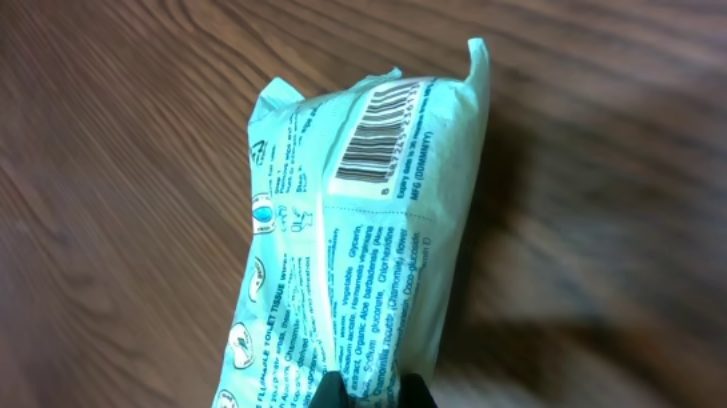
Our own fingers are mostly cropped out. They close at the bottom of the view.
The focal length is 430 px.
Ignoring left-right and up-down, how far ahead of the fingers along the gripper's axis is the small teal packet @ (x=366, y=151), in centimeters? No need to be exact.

2 centimeters forward.

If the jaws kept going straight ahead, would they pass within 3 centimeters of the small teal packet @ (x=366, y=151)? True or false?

False.

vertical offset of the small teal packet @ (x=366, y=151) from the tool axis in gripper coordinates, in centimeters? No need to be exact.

5 centimeters up.

